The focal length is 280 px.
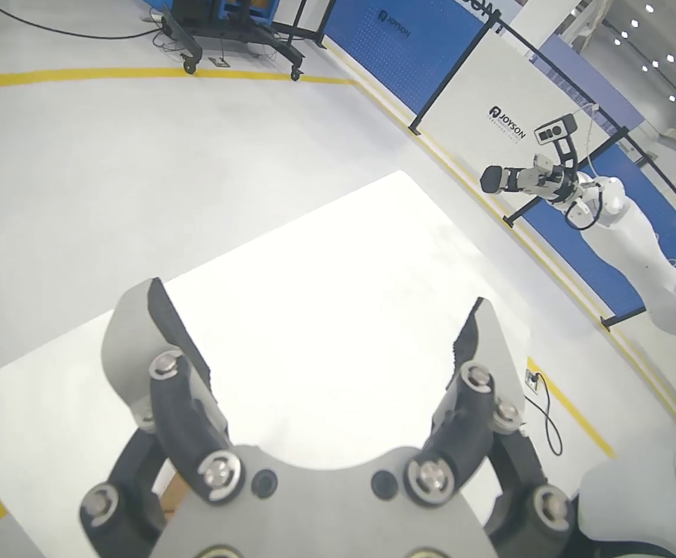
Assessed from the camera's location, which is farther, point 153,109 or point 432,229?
point 153,109

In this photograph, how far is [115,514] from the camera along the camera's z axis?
0.06m

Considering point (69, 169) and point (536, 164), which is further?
point (69, 169)

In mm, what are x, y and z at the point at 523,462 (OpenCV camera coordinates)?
(51, 50, 74)

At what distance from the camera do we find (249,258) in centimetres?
42.1

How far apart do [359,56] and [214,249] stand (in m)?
3.21

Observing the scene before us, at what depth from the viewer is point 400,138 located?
9.379 ft

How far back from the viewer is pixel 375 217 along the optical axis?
66.4 centimetres

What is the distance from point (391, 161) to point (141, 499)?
2663 millimetres

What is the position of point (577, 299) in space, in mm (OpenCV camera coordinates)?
(2477, 214, 2885)

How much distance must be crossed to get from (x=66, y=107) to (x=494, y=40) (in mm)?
3199

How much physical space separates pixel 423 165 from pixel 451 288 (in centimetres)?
243.0

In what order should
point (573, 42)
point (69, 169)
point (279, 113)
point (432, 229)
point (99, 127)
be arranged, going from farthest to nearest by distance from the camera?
1. point (573, 42)
2. point (279, 113)
3. point (99, 127)
4. point (69, 169)
5. point (432, 229)

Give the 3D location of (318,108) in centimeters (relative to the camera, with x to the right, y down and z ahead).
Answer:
(-16.0, -140.8, 231.9)

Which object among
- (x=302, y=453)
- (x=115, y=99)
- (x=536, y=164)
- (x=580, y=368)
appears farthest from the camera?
(x=580, y=368)

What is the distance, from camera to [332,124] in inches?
89.18

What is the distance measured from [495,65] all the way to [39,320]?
3.55 metres

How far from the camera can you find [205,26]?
1.80 meters

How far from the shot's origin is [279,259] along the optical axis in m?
0.45

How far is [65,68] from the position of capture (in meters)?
1.21

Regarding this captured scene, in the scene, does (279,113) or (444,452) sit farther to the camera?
(279,113)

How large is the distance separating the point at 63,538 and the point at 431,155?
345.7 centimetres

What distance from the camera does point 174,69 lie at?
1.64 metres
